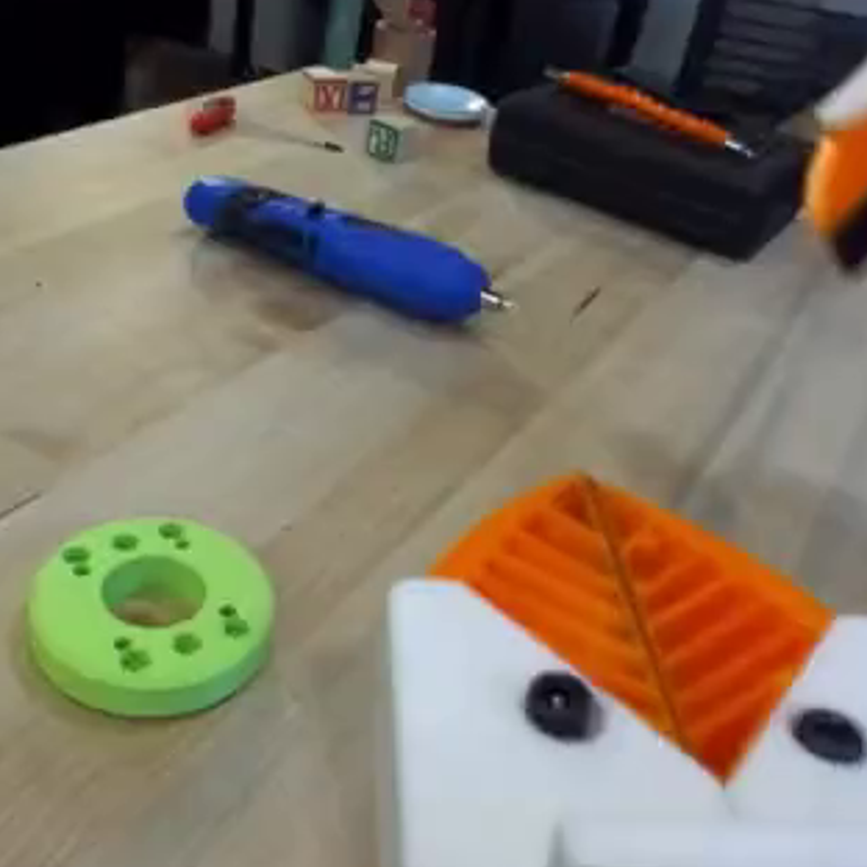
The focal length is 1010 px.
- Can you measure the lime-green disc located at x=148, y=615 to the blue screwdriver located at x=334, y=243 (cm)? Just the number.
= 30.8
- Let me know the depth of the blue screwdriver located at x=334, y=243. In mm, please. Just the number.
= 615
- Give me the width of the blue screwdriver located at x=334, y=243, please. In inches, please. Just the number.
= 1.8
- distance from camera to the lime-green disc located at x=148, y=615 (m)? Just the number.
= 0.384
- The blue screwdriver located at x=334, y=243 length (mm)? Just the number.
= 216
